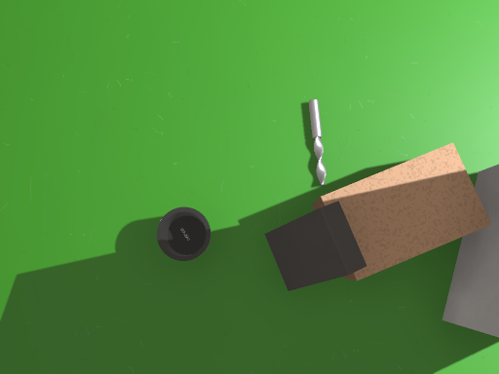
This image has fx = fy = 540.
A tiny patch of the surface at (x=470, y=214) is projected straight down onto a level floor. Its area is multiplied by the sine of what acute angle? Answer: ~90 degrees.
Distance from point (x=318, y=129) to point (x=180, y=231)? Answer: ~12.8 cm.
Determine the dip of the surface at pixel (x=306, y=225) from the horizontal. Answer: ~60 degrees.
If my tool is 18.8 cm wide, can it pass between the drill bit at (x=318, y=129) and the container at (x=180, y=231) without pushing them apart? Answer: No.
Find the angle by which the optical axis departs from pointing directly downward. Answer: ~8 degrees.
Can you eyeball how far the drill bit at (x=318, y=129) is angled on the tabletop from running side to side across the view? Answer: ~85 degrees.
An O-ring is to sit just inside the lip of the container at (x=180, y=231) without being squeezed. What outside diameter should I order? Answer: ~3.1 cm.
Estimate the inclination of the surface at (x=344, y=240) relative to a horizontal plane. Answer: ~30 degrees.
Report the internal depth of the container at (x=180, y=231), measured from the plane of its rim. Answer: ~2.1 cm.
